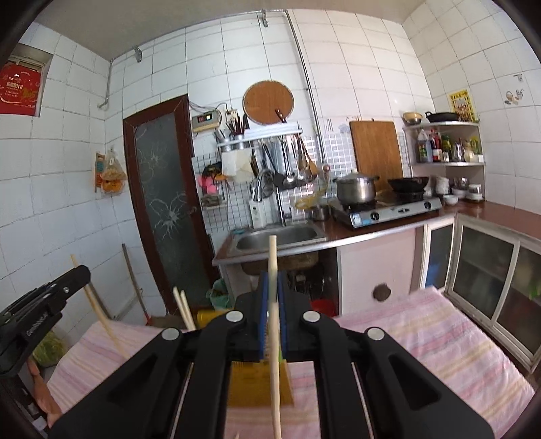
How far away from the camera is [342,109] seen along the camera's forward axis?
1389mm

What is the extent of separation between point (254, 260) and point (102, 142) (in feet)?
5.685

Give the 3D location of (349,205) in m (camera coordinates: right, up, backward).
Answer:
(0.466, 0.100, -1.190)

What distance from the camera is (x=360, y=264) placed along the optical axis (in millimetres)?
1053

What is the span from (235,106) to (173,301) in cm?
177.4

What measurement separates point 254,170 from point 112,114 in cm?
150.5

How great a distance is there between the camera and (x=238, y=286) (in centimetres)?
111.7

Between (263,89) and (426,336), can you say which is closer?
(426,336)

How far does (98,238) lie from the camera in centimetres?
124.5

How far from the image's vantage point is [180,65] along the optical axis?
4.136 ft

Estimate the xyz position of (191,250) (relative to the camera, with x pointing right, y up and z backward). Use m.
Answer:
(-0.649, -0.231, -1.608)

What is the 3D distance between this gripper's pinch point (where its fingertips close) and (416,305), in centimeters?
46.5

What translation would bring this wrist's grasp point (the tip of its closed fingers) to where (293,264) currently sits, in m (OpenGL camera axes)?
(0.115, -0.191, -0.959)

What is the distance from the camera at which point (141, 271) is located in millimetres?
1627

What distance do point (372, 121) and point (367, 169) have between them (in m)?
0.419

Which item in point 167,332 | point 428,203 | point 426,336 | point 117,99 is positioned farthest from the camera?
point 117,99

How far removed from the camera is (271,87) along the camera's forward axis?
1.328 metres

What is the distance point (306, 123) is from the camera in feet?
4.616

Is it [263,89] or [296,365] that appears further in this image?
[263,89]

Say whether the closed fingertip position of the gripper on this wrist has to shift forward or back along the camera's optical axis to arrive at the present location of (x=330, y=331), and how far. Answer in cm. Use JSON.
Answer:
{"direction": "back", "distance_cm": 6.3}

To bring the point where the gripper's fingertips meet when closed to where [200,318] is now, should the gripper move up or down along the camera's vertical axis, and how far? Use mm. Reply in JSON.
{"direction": "down", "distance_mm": 116}

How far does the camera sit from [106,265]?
1.286 m

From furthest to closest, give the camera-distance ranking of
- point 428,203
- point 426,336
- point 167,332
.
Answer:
point 428,203, point 426,336, point 167,332

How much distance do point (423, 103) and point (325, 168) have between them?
4.389 ft

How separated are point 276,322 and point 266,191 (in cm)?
132.2

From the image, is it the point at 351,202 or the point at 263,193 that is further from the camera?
the point at 263,193

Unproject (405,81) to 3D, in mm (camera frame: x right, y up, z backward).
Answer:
(1271, 1330, -1325)
